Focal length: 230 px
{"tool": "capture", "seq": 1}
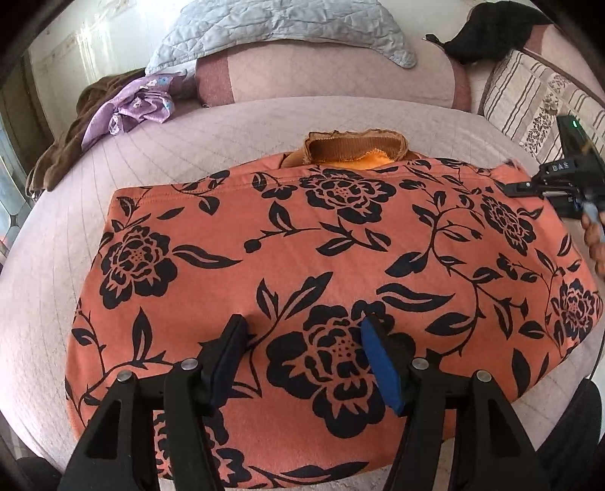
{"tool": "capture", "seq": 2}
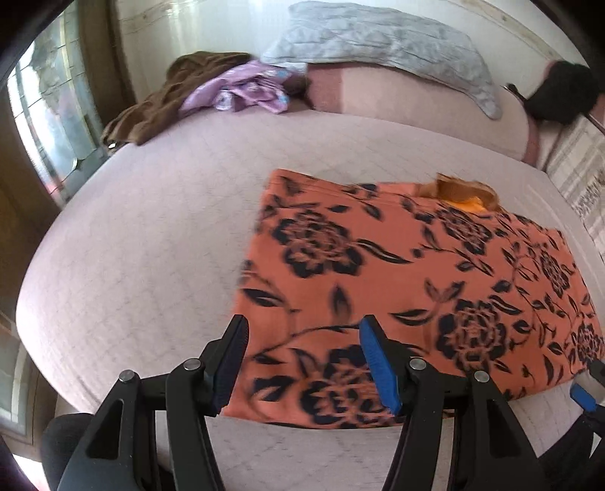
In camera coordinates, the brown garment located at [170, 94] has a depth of forty-five centimetres.
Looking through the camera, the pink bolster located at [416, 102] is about forty-five centimetres away.
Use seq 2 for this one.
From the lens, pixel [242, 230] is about twenty-four centimetres away.
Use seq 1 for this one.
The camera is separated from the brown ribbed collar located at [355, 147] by twenty-three centimetres.
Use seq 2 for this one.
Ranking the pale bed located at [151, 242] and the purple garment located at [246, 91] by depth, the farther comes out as the purple garment.
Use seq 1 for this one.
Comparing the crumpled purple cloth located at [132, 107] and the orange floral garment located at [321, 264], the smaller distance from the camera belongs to the orange floral garment.
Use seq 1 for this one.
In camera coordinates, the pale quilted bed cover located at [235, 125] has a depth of thirty-three centimetres.
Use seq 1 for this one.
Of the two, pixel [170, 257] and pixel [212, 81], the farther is pixel [212, 81].
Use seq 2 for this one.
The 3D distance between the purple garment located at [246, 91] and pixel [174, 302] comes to fifty centimetres.
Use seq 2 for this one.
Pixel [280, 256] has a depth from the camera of eighteen centimetres.
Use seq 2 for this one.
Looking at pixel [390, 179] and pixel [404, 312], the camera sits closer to pixel [404, 312].
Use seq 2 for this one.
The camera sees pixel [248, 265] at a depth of seventeen centimetres.
